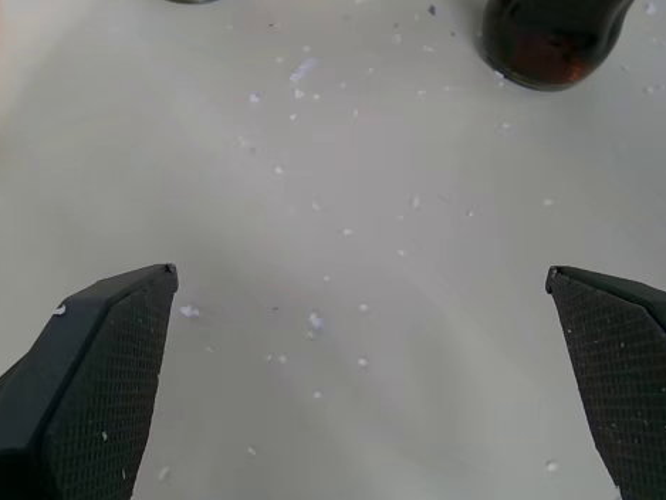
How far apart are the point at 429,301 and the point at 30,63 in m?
0.182

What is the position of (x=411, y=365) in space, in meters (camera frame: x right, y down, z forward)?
(0.025, 0.037, 0.181)

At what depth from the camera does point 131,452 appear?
0.078 m

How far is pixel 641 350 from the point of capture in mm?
78

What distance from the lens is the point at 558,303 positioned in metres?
0.102

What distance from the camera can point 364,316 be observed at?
18.7 centimetres

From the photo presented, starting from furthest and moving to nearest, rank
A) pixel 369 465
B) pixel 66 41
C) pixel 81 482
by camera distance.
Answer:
pixel 66 41 → pixel 369 465 → pixel 81 482

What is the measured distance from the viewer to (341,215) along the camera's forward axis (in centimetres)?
20.3

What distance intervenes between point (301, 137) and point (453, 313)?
0.087m

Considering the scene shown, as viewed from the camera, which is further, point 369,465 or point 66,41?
point 66,41

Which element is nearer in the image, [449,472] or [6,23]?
[449,472]

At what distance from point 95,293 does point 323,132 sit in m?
0.151

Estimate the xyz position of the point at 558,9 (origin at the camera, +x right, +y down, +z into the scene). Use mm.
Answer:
(87, -93, 217)

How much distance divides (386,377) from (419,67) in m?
0.135

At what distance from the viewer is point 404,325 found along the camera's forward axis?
18.7cm

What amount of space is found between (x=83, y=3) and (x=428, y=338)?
201 millimetres

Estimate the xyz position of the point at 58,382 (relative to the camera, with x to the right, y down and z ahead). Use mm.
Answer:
(-31, 15, 62)

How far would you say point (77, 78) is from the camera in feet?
0.714

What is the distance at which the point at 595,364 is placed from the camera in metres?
0.090

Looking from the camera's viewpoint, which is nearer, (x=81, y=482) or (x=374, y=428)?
(x=81, y=482)

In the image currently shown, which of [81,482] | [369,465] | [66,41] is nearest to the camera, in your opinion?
[81,482]

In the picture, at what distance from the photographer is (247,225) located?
0.196 m
